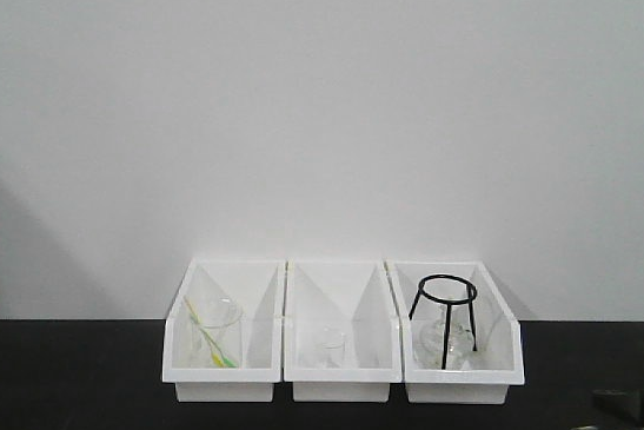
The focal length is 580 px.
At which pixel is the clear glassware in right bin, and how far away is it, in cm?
(444, 339), 85.5 cm
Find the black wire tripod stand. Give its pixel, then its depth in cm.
(420, 292), 92.7 cm
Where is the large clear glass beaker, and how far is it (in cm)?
(214, 324), 96.0 cm
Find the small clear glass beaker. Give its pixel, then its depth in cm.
(329, 341), 90.4 cm
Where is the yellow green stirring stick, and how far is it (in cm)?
(219, 357), 86.6 cm
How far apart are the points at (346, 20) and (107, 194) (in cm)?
43.9
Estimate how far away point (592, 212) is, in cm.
90.5
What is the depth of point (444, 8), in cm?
78.7
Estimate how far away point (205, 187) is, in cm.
88.8
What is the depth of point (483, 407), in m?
0.789
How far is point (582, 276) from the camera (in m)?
0.949
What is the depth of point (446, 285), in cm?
93.6
